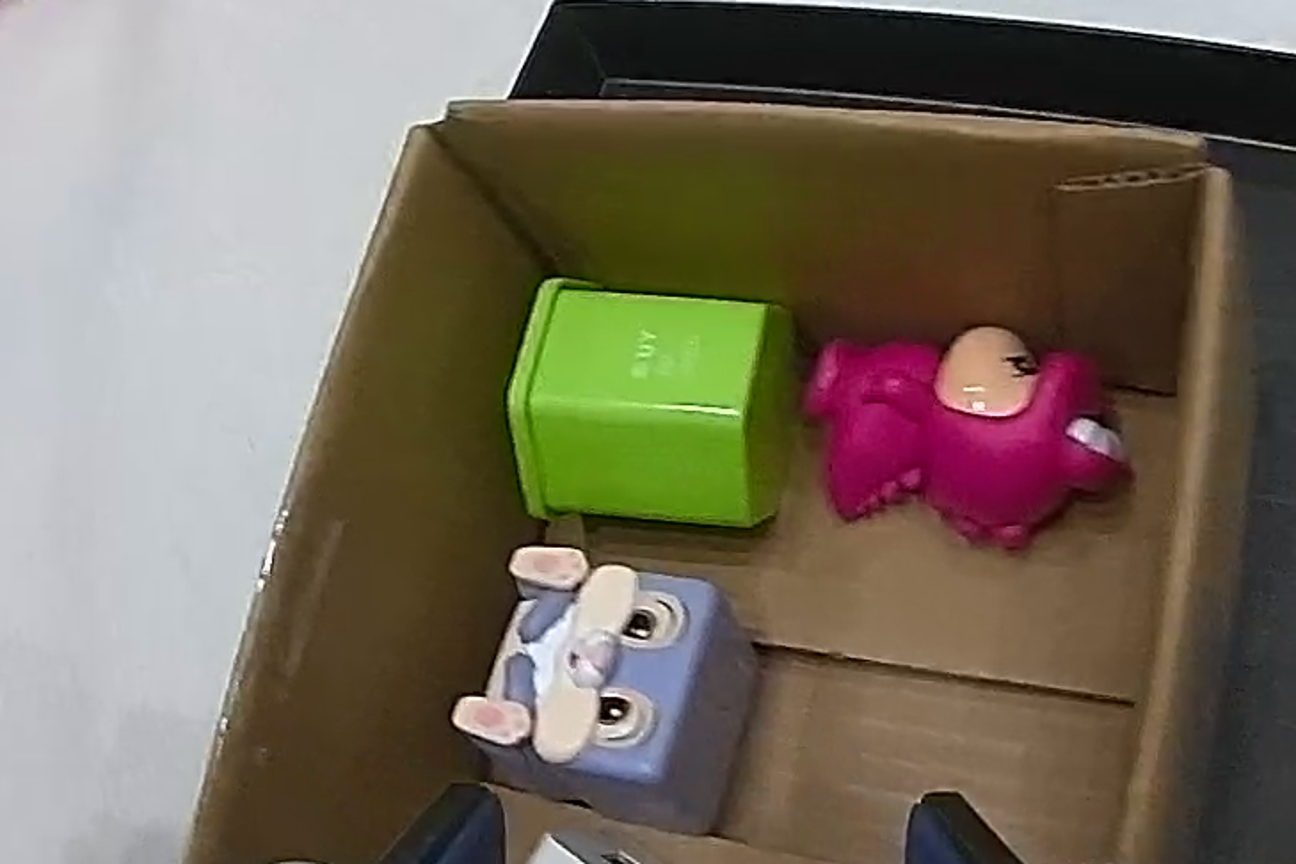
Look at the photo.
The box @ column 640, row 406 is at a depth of 27 centimetres.
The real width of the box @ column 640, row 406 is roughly 6 centimetres.
